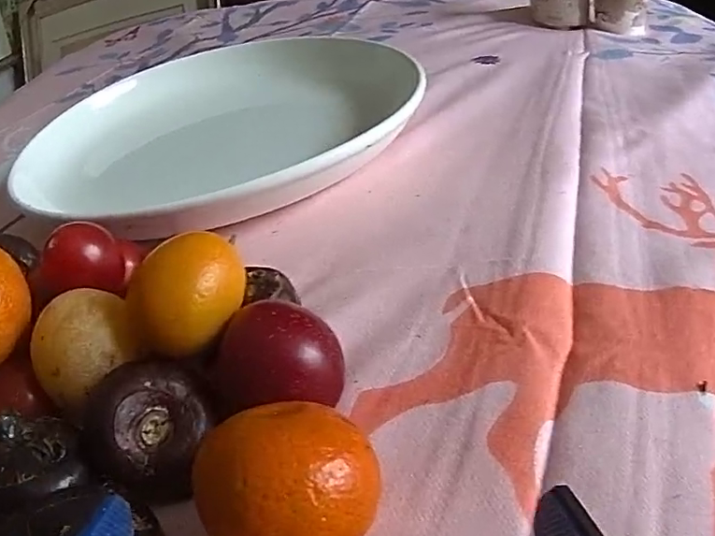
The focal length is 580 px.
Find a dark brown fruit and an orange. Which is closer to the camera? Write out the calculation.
Dark brown fruit: pixel (147, 418), depth ≈ 15.7 cm
Orange: pixel (287, 481), depth ≈ 11.8 cm
Compare the depths: 11.8 < 15.7
Closer to the camera: orange
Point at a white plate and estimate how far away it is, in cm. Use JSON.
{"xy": [209, 139], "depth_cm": 34.8}
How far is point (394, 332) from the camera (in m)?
0.200
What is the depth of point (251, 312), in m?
0.165
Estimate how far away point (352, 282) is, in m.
0.226
